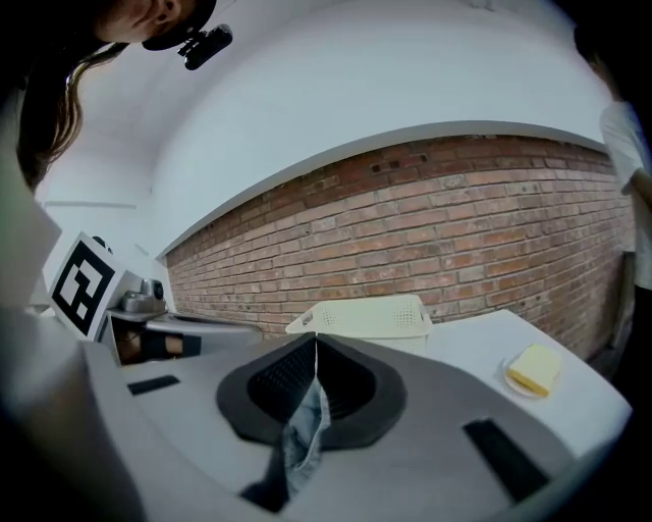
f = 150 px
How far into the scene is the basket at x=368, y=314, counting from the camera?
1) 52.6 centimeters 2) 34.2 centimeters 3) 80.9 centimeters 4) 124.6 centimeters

1

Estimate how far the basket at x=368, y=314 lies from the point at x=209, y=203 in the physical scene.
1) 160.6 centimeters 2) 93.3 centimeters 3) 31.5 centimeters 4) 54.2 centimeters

2

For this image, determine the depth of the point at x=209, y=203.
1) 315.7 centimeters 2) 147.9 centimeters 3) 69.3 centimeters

3

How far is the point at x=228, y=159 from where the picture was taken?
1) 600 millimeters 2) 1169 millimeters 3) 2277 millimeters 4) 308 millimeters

1

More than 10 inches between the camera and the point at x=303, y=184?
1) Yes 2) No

1

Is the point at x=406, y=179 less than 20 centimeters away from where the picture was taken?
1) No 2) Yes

1

